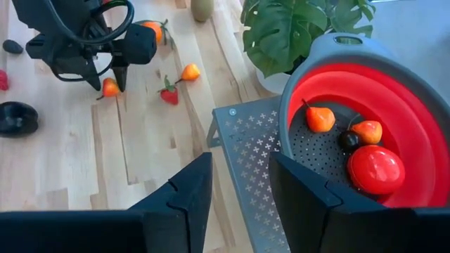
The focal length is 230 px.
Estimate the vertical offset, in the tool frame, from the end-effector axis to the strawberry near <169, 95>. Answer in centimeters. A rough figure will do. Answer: 4 cm down
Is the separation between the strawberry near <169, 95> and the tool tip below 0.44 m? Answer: yes
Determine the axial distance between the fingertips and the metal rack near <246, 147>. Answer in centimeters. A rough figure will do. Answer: 15 cm
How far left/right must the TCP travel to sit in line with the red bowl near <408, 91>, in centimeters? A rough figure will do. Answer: 20 cm to the right
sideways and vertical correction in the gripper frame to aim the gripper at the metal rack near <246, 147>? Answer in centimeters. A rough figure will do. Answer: 2 cm to the right, 7 cm down
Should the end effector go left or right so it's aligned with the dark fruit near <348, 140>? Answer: right
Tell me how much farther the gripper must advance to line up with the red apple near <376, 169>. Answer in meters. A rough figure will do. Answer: 0.12 m
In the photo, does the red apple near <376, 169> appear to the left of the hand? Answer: no
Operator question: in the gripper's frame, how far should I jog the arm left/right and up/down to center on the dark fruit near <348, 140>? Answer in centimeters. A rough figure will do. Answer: 14 cm to the right, 6 cm down
